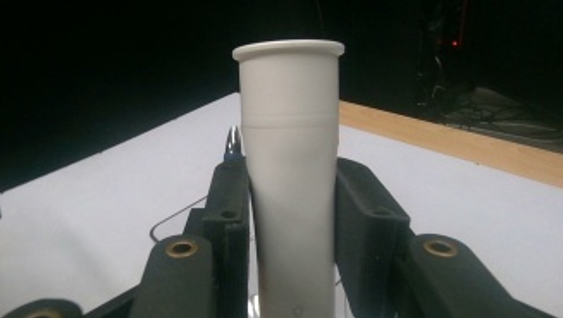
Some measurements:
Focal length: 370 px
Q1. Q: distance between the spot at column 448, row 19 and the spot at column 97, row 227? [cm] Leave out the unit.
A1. 189

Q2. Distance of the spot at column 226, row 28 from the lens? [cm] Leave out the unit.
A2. 114

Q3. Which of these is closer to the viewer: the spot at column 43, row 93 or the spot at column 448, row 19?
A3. spot at column 43, row 93

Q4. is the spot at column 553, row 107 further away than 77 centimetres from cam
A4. yes

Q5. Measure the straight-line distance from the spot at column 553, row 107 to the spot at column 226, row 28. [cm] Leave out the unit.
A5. 134

